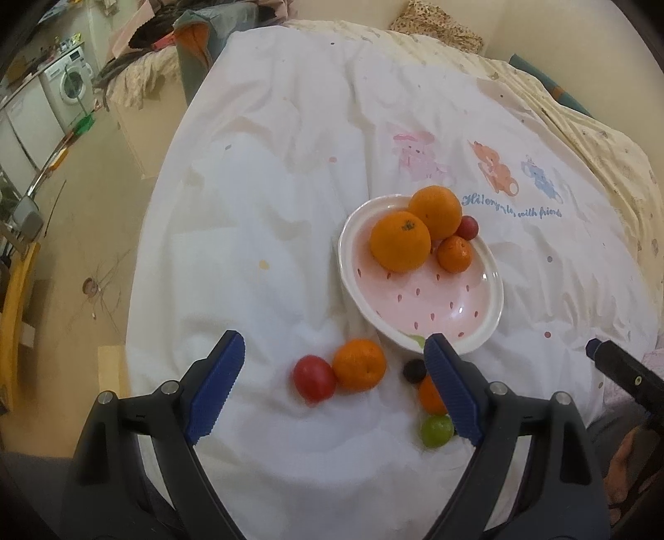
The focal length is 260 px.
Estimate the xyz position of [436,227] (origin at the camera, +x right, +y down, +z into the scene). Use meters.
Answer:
(0.113, -0.043, 0.261)

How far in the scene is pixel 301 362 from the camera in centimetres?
18.8

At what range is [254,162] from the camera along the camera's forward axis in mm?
284

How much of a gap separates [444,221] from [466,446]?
23.5cm

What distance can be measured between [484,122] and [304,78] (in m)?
0.429

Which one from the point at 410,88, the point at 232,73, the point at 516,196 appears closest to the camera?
the point at 232,73

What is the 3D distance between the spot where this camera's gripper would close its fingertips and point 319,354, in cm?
8.6

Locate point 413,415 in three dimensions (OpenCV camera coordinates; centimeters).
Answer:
(7.2, 13.4, 19.5)

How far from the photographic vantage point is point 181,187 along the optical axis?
26.1cm

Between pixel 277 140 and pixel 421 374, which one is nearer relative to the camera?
pixel 421 374

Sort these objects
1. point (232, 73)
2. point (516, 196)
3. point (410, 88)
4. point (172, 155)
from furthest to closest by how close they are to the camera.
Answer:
point (410, 88) → point (516, 196) → point (232, 73) → point (172, 155)

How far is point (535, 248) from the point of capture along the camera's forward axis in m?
0.311

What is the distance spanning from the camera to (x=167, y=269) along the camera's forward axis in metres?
0.221

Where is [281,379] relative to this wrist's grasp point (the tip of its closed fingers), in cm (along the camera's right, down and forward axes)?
(-4.1, 5.4, 5.5)

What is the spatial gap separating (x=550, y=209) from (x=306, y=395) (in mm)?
511

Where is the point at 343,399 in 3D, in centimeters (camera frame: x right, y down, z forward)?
(0.8, 11.1, 19.3)

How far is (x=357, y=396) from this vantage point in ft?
0.646

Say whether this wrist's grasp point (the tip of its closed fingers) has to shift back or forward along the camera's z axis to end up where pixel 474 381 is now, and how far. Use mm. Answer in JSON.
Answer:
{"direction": "back", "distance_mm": 58}

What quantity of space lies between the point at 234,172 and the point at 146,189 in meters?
0.928

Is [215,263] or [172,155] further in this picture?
[172,155]

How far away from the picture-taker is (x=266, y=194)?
26.6 centimetres

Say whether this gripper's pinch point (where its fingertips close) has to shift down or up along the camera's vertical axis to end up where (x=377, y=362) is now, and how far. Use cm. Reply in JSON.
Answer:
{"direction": "down", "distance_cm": 4.1}

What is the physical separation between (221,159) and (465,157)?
384 millimetres

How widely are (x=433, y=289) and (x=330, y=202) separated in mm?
151

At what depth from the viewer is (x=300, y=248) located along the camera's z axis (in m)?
0.246

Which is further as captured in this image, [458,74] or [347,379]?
[458,74]

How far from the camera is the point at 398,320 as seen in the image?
0.237 metres
